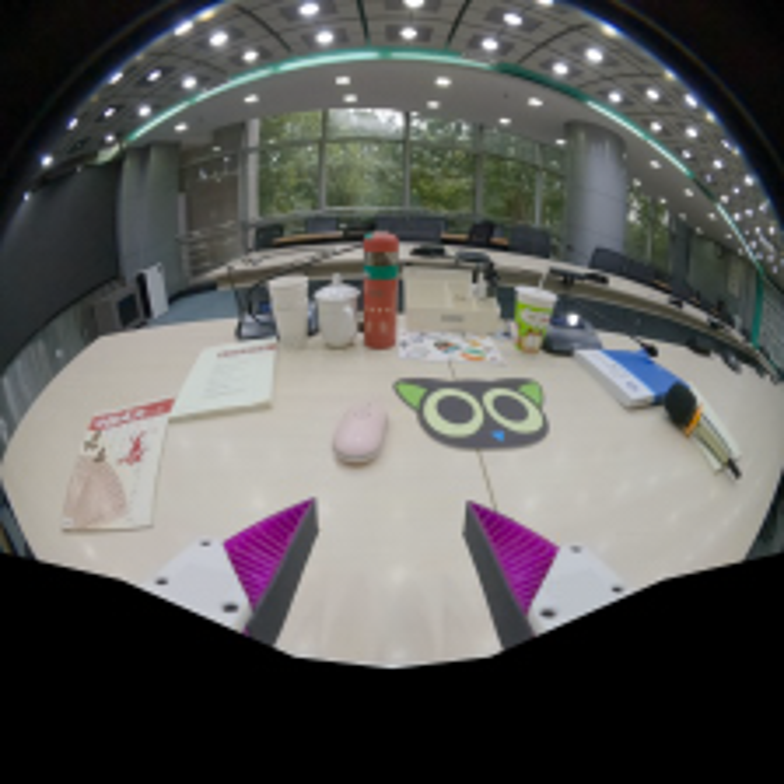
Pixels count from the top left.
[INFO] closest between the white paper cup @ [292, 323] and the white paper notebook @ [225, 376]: The white paper notebook.
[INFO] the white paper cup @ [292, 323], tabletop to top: 0.081 m.
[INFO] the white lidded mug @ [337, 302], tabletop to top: 0.122 m.
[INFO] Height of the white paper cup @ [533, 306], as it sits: 0.133 m.
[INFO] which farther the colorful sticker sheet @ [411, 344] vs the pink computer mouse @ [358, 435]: The colorful sticker sheet.
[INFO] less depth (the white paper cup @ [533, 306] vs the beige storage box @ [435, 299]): The white paper cup.
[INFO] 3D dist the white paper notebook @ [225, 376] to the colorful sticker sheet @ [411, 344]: 0.367 m.
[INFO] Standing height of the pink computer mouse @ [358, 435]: 0.028 m.
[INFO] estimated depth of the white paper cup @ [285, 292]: 0.523 m.
